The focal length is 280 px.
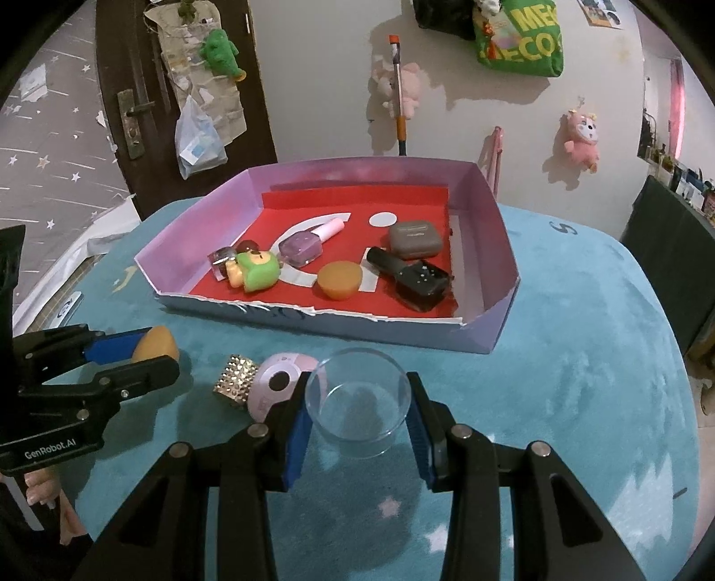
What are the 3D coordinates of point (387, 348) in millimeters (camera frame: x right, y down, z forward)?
(20, 27, 189)

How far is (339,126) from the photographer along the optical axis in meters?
1.041

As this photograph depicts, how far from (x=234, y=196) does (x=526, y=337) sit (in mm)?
376

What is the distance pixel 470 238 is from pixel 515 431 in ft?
0.673

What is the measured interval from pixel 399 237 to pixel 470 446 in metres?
0.207

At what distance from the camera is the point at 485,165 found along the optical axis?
0.952 meters

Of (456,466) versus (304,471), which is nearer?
(456,466)

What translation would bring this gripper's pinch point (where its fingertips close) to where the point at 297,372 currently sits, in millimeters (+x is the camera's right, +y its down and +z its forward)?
(-37, 0, 26)

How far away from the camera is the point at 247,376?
0.524ft

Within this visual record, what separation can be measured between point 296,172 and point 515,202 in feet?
3.543

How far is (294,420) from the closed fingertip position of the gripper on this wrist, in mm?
50

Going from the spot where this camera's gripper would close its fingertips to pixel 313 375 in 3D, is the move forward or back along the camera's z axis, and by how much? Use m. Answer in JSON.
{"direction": "back", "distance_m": 0.023}

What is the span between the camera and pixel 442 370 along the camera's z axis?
0.172 m

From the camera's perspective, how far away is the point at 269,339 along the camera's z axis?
205 mm

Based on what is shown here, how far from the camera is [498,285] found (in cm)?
16.8

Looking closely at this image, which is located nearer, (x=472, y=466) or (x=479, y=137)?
(x=472, y=466)

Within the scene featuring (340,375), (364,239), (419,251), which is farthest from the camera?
(364,239)

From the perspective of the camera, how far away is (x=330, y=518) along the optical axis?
0.376ft

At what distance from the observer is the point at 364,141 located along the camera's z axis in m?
1.068

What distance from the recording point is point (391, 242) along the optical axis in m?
0.249

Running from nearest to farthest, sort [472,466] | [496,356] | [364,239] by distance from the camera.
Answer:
1. [472,466]
2. [496,356]
3. [364,239]

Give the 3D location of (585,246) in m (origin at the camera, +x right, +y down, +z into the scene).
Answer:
(0.290, -0.082, 0.254)

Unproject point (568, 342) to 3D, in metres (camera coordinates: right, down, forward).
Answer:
(0.166, 0.025, 0.169)

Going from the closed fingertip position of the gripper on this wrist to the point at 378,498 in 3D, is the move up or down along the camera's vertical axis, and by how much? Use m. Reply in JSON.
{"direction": "down", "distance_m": 0.064}

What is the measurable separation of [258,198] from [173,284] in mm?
189

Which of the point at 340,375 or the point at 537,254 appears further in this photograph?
the point at 537,254

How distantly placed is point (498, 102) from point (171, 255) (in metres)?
1.164
